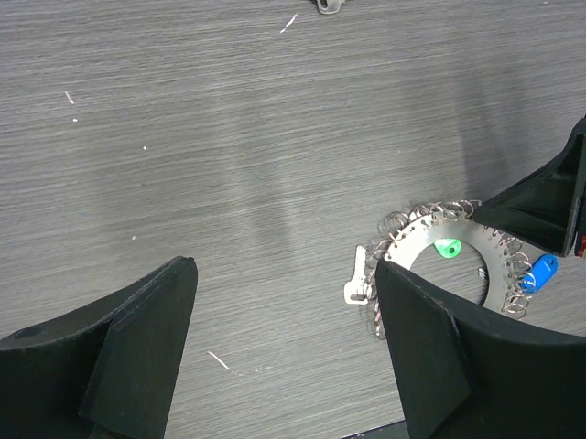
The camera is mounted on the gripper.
(1) When swapping the blue tag located at [544, 269] and the green-capped key located at [449, 247], which object travels toward the right of the frame: the blue tag located at [544, 269] or the green-capped key located at [449, 247]?
Solution: the green-capped key
(2) Could the gripper sweep through the whole right half of the photo and hit the blue tag located at [544, 269]?
Solution: yes
